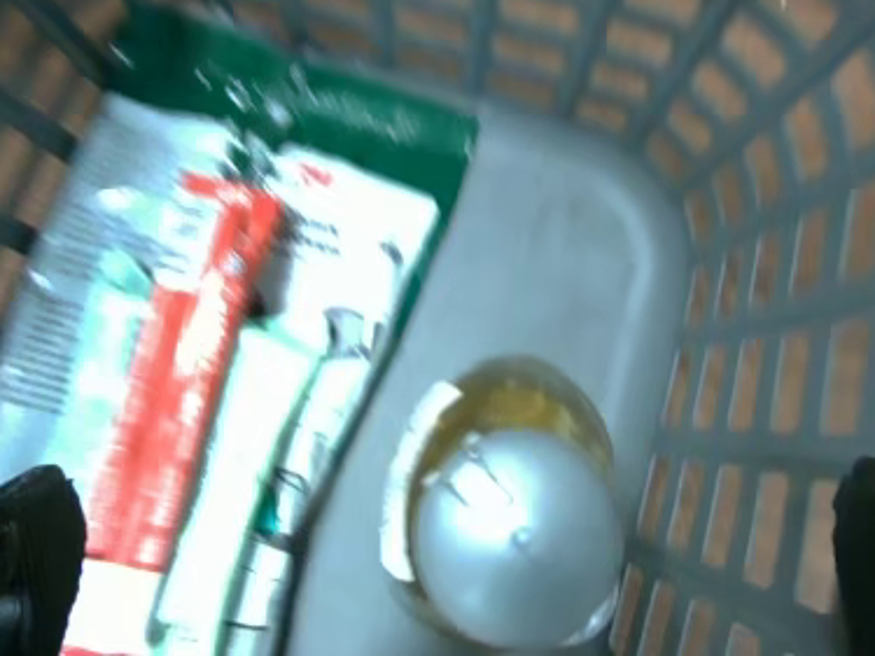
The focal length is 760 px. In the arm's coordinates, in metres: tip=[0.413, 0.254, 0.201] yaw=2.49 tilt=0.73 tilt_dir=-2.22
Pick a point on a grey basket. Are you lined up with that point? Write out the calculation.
Grey basket: at (813, 36)
Where the gripper would land if it went straight down: (452, 497)
Error right in the picture ≈ 0.087 m
Error up in the picture ≈ 0.105 m
Picture right, in the arm's axes = (cos(yaw), sin(yaw)) = (cos(2.49), sin(2.49)) = (-0.795, 0.606)
Picture up, in the arm's axes = (-sin(yaw), cos(yaw)) = (-0.606, -0.795)
Move = error right × picture right + error up × picture up = 0.087 × (-0.795, 0.606) + 0.105 × (-0.606, -0.795) = (-0.133, -0.031) m
New position = tip + move = (0.413, 0.254) + (-0.133, -0.031) = (0.280, 0.223) m
Length of the move = √((-0.133)² + (-0.031)²) = 0.137 m
Lined up (within 0.02 m)? 0.137 ≥ 0.02, so no
